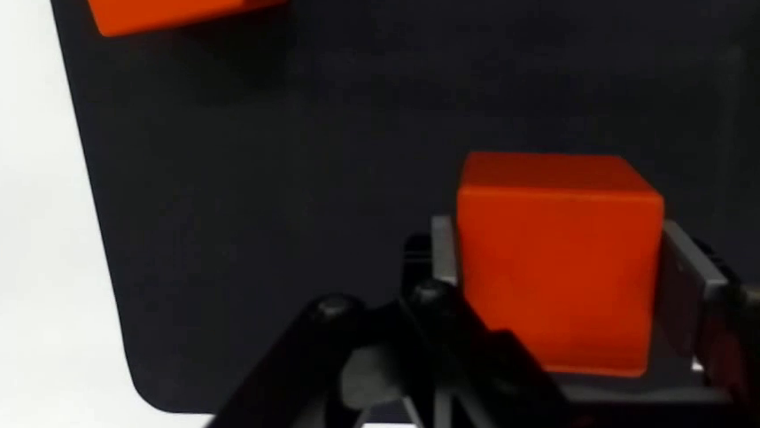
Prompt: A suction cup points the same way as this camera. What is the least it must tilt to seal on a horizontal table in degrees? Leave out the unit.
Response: 24

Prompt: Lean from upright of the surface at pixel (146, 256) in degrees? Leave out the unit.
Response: 89

